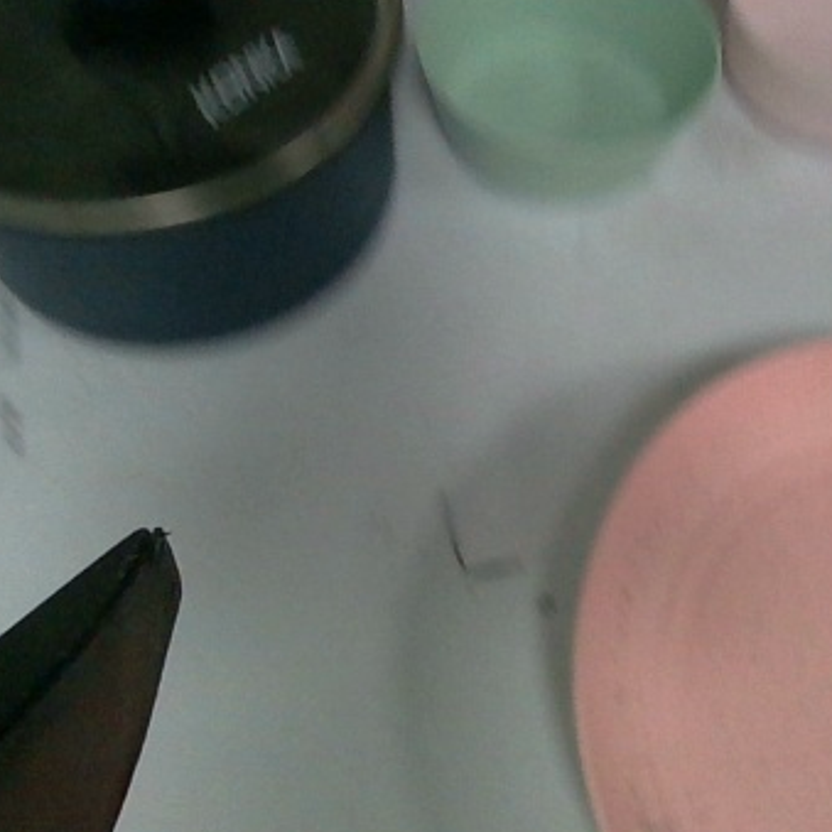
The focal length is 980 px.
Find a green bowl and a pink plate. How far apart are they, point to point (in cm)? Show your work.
Green bowl: at (565, 47), depth ≈ 42.7 cm
Pink plate: at (801, 735), depth ≈ 28.3 cm
Gap across the image ≈ 24.7 cm
Depth gap = 42.7 - 28.3 = 14.4 cm
Total distance = √(gap across the image² + depth gap²) = √(24.7² + 14.4²) = 28.6 cm
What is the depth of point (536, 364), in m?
0.354
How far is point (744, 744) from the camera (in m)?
0.280
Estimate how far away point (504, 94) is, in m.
0.417
